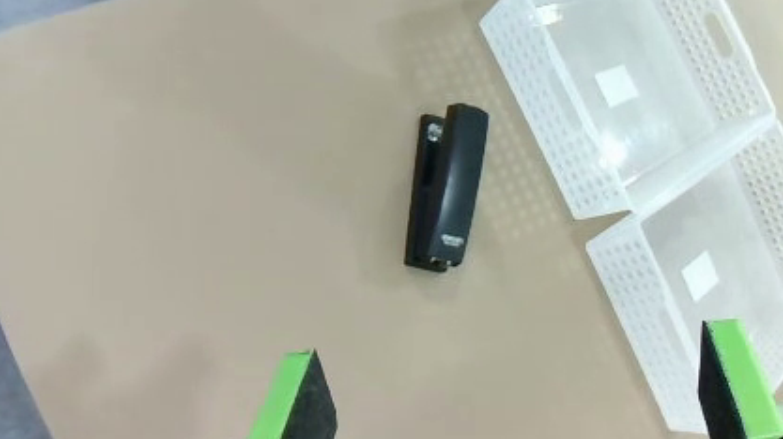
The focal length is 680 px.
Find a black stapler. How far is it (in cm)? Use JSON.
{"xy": [451, 145], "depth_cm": 47.0}
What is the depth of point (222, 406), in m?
0.380
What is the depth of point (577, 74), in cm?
62.8
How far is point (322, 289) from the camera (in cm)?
43.9
